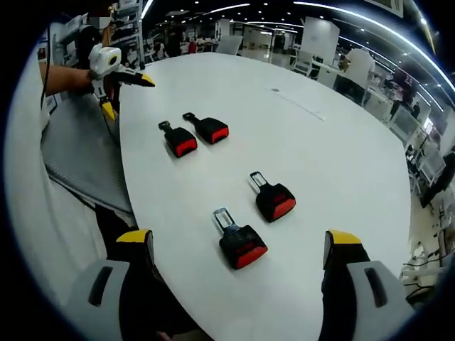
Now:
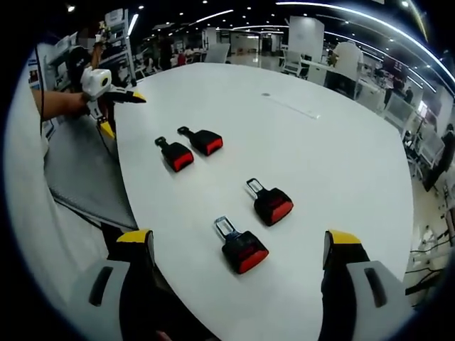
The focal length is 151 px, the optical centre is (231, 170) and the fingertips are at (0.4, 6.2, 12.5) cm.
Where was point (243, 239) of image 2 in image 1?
[242, 234]
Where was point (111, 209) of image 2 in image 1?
[106, 191]
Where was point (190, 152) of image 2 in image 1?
[194, 138]
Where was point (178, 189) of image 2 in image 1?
[179, 176]
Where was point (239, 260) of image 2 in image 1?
[236, 255]
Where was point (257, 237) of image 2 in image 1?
[256, 232]
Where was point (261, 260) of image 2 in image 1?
[259, 256]
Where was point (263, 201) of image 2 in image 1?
[266, 196]
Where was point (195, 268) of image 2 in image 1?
[191, 261]
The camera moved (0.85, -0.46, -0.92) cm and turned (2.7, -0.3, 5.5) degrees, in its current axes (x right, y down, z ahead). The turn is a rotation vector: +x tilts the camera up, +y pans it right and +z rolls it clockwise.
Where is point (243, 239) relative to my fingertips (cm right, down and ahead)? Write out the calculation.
Same point in image 1: (242, 234)
Lens distortion: small
Corrected for the turn = (242, 234) rotated by (-2.7, 0.3, -5.5) degrees = (250, 241)
Shift in x = 250 - 243 = 7 px, too small to triangulate
Depth ≈ 18.9 cm
Right of the camera ≈ 1.6 cm
Down from the camera ≈ 9.5 cm
Offset = (right, down, depth) - fingertips = (1.6, 9.5, 18.9) - (0.4, 6.2, 12.5) = (1.2, 3.3, 6.4) cm
If I closed now, would that point be between the fingertips? no
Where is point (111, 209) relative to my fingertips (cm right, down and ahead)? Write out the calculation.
Same point in image 1: (106, 191)
Lens distortion: too large to triangulate
Depth ≈ 20.5 cm
Right of the camera ≈ -22.1 cm
Down from the camera ≈ 7.3 cm
Offset = (right, down, depth) - fingertips = (-22.1, 7.3, 20.5) - (0.4, 6.2, 12.5) = (-22.5, 1.1, 8.0) cm
If I closed now, would that point be between the fingertips? no
